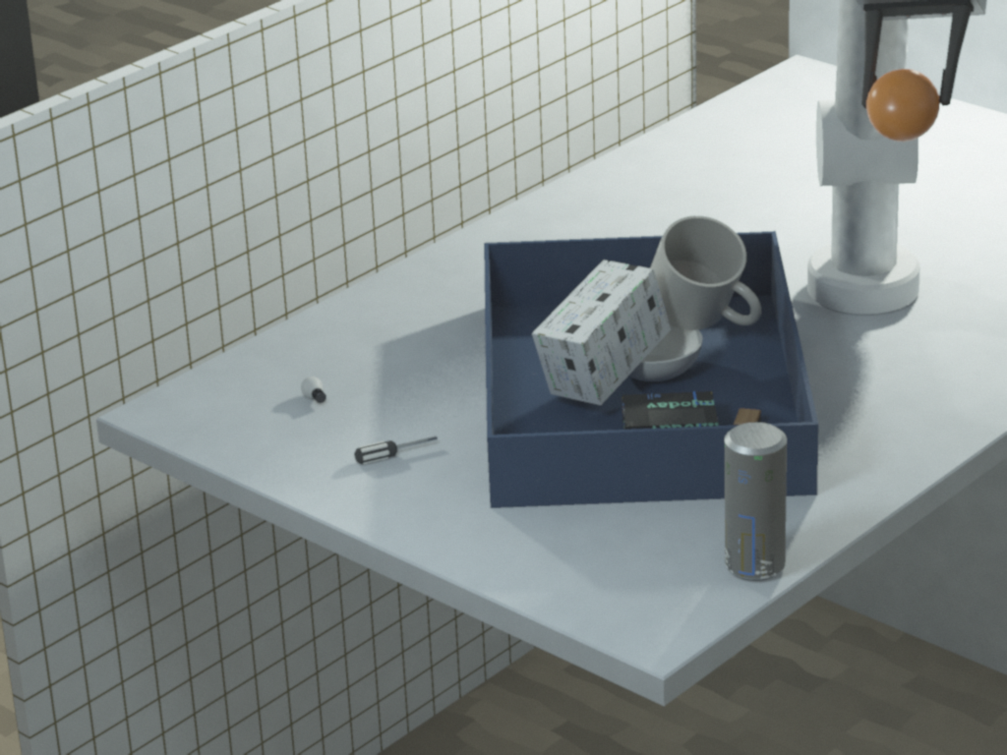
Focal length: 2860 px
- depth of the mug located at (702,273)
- approximately 9 ft
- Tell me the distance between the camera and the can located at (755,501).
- approximately 8 ft
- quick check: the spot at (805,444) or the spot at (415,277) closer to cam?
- the spot at (805,444)
